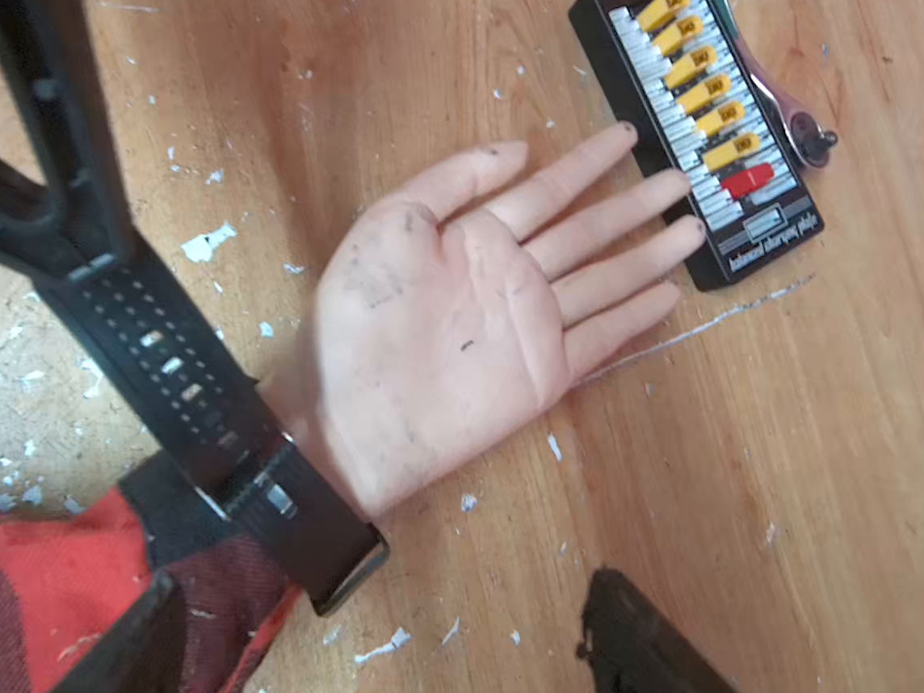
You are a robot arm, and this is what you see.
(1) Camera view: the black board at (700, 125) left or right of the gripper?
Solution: right
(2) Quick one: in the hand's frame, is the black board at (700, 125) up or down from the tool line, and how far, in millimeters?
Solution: up: 42
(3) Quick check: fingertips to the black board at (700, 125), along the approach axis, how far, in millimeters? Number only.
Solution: 196
